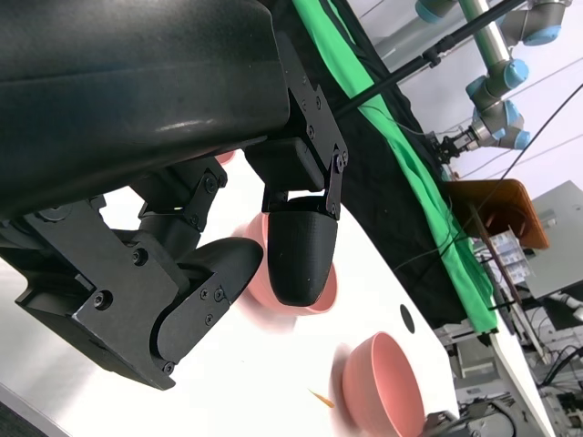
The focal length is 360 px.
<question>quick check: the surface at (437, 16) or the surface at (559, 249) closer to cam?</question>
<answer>The surface at (559, 249).</answer>
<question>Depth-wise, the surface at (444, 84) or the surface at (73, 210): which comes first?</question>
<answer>The surface at (73, 210).</answer>
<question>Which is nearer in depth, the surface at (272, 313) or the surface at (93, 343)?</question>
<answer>The surface at (93, 343).</answer>
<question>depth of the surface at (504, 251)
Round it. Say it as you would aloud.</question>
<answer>Ninety-nine centimetres.</answer>
